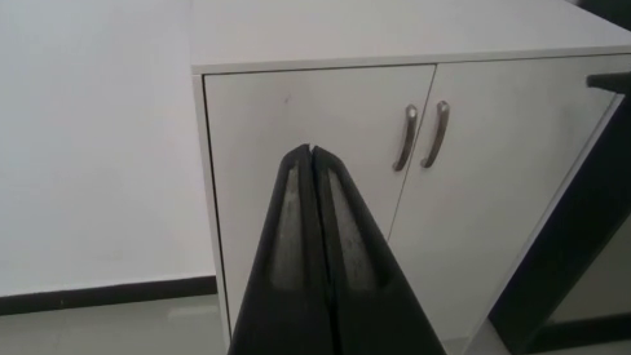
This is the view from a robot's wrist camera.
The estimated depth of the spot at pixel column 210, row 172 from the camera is 0.45m.
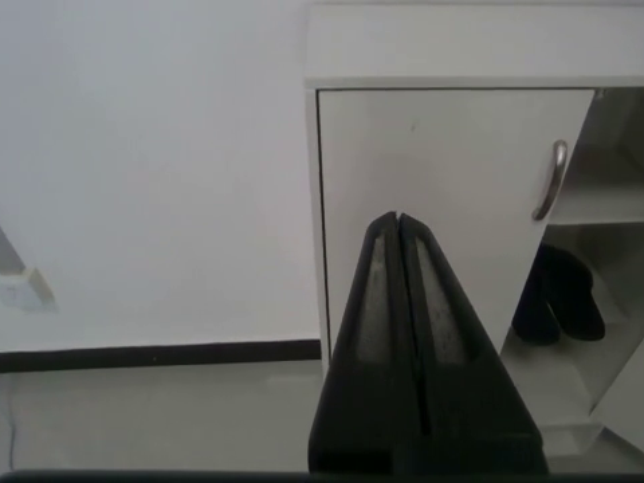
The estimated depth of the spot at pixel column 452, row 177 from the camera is 0.40m.
